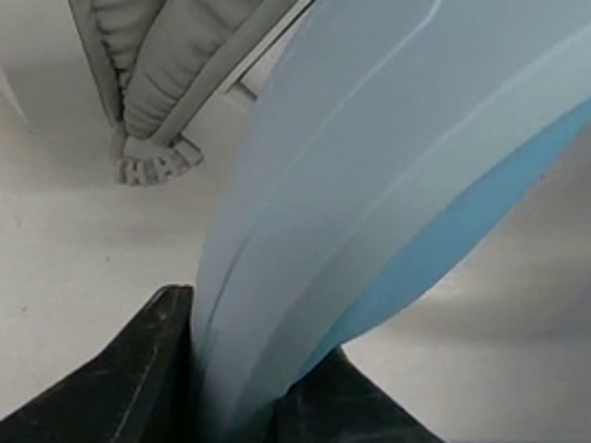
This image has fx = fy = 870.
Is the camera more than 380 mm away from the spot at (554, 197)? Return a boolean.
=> false
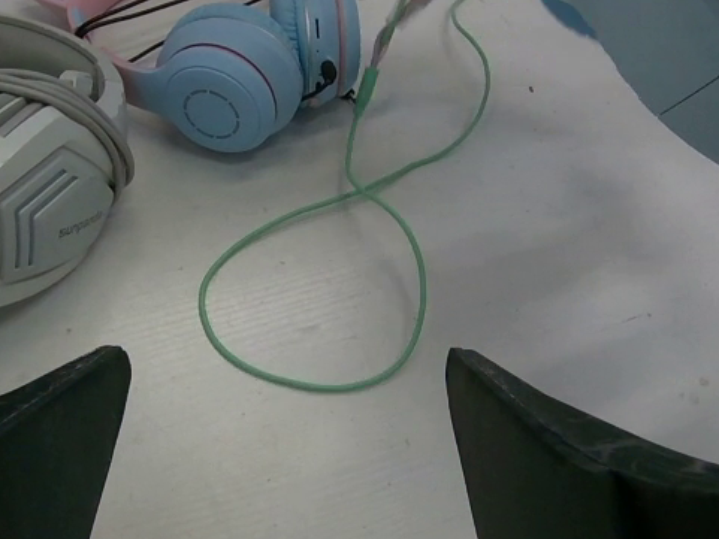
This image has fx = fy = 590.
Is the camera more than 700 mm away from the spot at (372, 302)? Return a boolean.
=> false
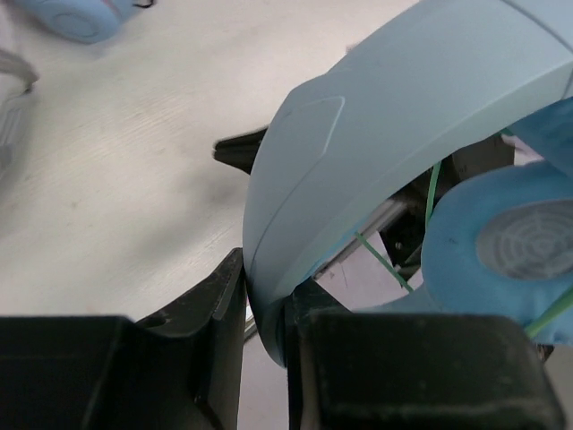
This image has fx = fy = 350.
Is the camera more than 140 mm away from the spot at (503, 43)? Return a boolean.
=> false
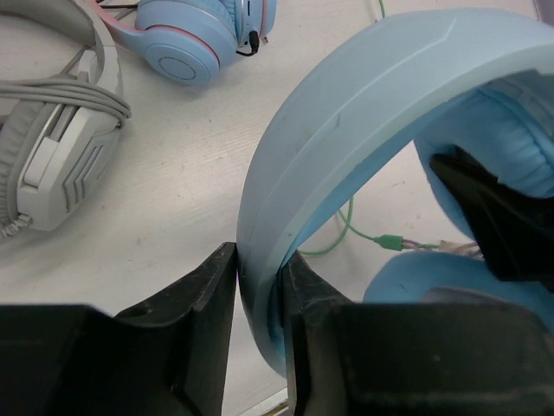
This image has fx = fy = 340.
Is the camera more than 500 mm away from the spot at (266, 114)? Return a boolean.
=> false
